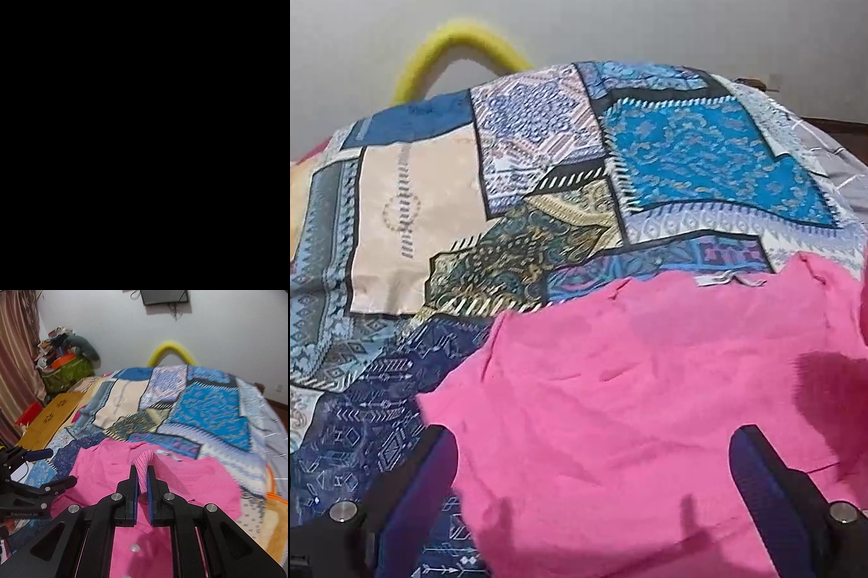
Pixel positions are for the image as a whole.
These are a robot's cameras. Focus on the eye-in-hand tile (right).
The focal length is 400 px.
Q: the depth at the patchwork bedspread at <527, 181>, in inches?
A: I'd say 18.5 inches.
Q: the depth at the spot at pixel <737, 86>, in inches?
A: I'd say 23.8 inches.
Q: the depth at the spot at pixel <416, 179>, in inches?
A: I'd say 18.4 inches.
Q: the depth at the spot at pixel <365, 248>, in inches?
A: I'd say 16.4 inches.
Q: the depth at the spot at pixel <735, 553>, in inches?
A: I'd say 6.1 inches.
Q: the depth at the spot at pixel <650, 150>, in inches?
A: I'd say 18.7 inches.
